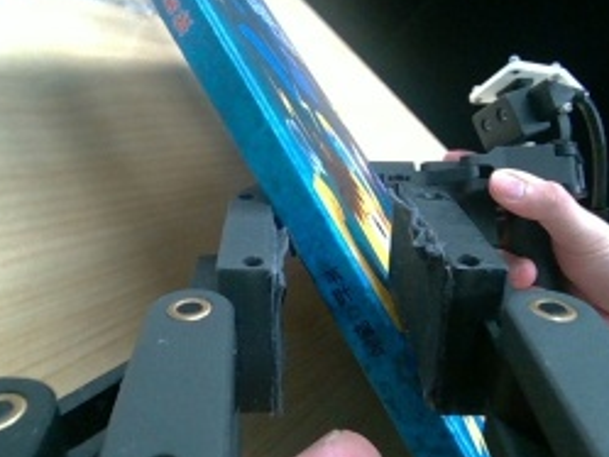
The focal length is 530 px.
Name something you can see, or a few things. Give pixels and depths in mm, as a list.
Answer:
- book [304,184]: 101 mm

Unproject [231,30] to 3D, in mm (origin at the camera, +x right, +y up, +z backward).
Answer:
(-17, 45, -120)

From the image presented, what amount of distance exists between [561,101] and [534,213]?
0.267ft

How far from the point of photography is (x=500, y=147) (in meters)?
0.29

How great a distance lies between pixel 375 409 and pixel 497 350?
148 mm

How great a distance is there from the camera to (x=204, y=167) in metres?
0.25

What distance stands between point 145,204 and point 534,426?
0.16m

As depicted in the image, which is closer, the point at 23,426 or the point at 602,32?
the point at 23,426

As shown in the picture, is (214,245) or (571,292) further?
(571,292)

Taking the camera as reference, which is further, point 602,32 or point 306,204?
point 602,32

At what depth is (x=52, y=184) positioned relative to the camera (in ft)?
0.57

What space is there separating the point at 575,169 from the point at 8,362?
0.935ft

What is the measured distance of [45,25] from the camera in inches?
9.31

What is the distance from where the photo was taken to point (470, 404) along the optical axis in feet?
0.28

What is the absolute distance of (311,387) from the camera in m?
0.20

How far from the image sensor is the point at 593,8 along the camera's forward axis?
1.11 metres

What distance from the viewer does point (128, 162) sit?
0.688ft

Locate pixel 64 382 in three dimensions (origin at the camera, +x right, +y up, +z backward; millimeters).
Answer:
(-62, -40, -134)
